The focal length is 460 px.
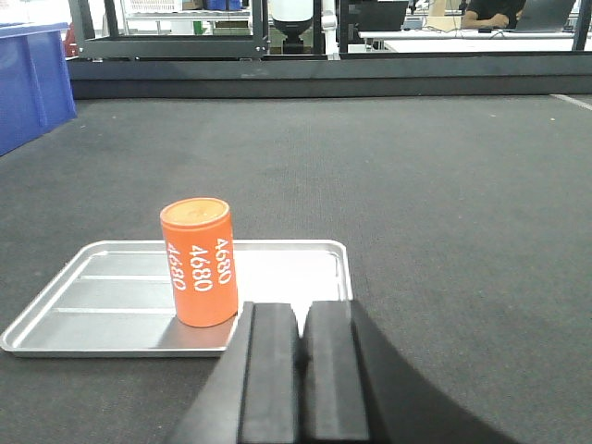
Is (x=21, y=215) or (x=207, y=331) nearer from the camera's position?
(x=207, y=331)

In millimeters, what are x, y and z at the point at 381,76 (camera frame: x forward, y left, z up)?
(985, -182, 280)

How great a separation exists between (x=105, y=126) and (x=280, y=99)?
0.366 meters

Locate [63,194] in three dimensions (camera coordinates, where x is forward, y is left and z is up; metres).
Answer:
(0.546, 0.278, 0.014)

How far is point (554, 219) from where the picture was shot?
466 mm

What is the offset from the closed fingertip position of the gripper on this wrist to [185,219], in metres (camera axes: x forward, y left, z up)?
(0.175, 0.072, 0.021)

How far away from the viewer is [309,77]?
3.252 feet

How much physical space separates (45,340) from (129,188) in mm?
283

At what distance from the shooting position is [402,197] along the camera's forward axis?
1.724 feet

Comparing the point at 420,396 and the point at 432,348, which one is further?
the point at 432,348

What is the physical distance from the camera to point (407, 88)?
3.251 ft

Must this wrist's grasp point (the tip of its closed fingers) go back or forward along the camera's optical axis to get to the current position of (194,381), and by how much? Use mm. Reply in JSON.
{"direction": "forward", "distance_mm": 158}

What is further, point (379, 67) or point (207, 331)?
point (379, 67)

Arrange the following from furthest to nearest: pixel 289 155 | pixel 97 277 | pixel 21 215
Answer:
pixel 289 155, pixel 21 215, pixel 97 277

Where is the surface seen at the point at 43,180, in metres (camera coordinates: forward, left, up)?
(0.590, 0.326, 0.032)

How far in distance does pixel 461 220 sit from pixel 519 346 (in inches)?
7.29

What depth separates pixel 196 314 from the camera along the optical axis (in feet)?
1.022

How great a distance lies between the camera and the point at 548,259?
1.309ft

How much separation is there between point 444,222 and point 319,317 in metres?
0.387

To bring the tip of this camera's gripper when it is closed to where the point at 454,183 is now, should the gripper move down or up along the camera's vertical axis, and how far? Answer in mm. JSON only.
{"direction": "up", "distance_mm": 58}

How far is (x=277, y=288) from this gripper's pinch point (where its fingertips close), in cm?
24.3

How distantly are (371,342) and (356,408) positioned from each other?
16mm

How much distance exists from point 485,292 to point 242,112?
25.45 inches

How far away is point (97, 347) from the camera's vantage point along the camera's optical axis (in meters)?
0.301

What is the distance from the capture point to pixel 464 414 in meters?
0.075

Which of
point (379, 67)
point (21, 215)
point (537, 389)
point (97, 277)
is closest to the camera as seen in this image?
point (537, 389)

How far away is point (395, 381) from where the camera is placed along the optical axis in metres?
0.084
